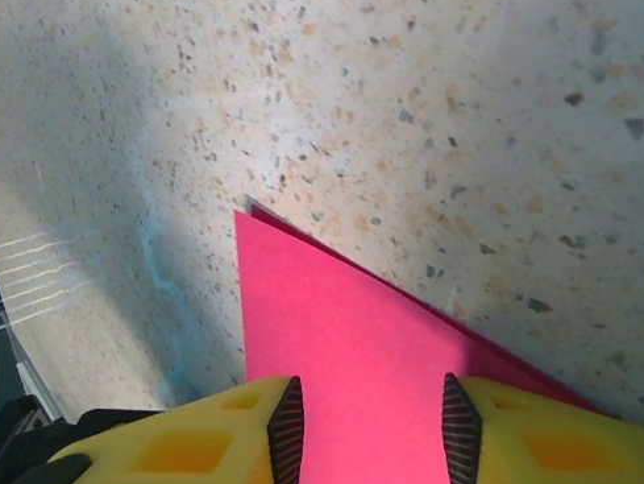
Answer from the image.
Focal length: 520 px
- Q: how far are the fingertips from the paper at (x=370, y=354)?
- It measures 0.021 metres.
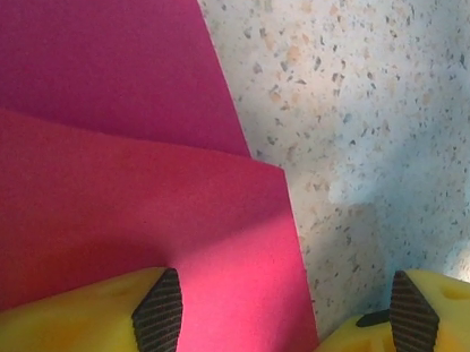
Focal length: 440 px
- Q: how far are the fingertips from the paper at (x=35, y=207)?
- It measures 0.051 metres.
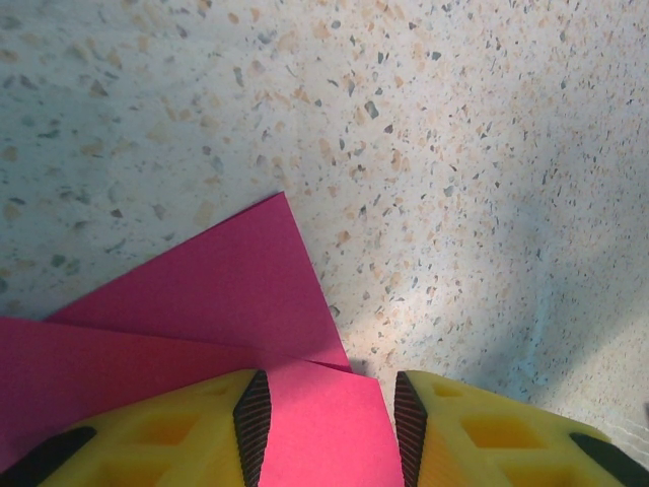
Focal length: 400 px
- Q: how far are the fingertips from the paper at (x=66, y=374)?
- It measures 0.054 metres.
